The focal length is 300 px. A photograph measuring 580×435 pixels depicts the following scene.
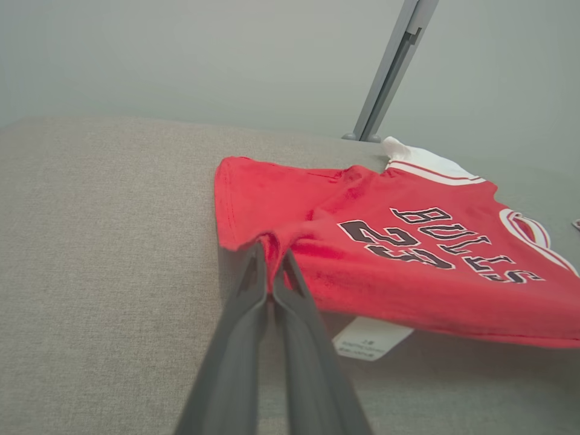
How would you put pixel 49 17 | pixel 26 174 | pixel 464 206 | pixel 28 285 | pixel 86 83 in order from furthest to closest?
1. pixel 86 83
2. pixel 49 17
3. pixel 464 206
4. pixel 26 174
5. pixel 28 285

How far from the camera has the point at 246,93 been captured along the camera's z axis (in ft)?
2.30

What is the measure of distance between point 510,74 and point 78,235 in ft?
3.16

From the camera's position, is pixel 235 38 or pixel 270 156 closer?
pixel 270 156

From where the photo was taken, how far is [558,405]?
25.0cm

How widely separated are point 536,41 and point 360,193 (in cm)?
69.9

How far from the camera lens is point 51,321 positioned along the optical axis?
208 mm

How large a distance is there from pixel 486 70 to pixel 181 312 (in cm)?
87.2

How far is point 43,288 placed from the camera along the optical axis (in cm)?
22.2

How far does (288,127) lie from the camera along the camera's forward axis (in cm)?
77.9

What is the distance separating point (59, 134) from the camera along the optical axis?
0.38m

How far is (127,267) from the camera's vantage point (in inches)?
9.81

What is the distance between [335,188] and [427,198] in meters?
0.12

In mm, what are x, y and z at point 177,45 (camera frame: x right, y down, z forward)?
(-231, -357, 608)

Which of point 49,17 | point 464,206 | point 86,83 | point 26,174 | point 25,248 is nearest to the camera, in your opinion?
point 25,248

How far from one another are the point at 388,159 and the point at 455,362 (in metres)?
0.31

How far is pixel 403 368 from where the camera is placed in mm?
241

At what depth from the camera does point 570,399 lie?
257 mm

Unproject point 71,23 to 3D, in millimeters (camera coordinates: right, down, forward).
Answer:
(-423, -378, 549)

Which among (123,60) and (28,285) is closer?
(28,285)

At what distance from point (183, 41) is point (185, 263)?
21.40 inches

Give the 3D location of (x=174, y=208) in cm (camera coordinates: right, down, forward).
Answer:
(-12.2, -0.9, 30.7)
